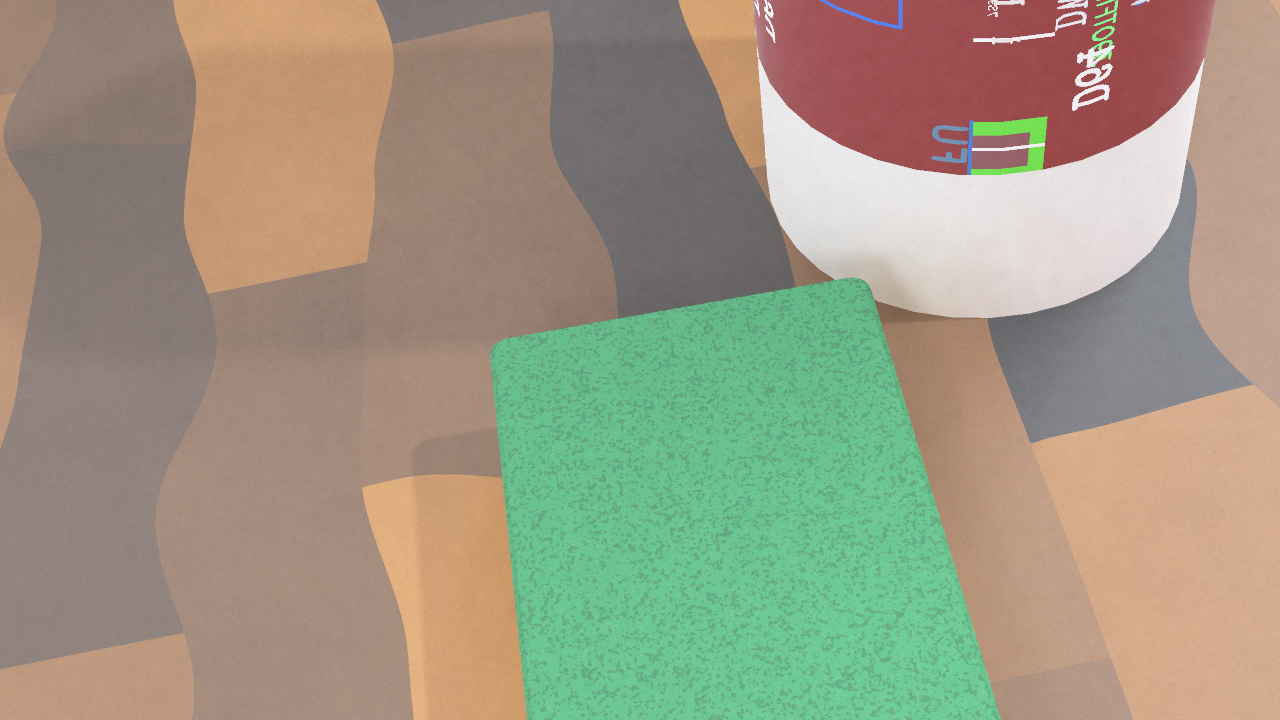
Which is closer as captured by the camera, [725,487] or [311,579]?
[725,487]

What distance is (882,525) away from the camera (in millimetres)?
280

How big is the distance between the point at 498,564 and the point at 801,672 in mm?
76

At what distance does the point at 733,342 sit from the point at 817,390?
19mm

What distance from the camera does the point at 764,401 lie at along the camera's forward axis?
299mm

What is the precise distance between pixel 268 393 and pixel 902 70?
0.476 feet

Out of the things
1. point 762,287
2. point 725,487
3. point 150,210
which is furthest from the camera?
point 150,210

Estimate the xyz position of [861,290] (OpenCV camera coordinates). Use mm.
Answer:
(40, -13, 313)

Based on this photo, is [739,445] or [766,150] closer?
[739,445]

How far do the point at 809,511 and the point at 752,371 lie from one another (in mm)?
32

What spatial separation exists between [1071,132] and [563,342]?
0.324 ft

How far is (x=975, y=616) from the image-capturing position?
30.1 centimetres

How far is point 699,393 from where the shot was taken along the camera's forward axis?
30.2 cm

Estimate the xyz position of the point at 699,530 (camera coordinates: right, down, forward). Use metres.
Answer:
(0.010, 0.028, 0.284)

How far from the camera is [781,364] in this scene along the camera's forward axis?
0.304 m

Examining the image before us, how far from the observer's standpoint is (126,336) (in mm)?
368

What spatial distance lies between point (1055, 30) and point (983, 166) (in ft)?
0.106

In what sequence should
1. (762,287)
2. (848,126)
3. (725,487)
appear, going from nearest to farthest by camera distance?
(725,487) → (848,126) → (762,287)

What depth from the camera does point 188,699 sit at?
0.309m

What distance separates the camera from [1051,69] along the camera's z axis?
295 mm

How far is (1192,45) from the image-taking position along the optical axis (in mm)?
312

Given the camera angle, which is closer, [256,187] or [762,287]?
[762,287]

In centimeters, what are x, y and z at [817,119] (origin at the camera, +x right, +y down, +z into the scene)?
(3.3, -4.5, 32.4)
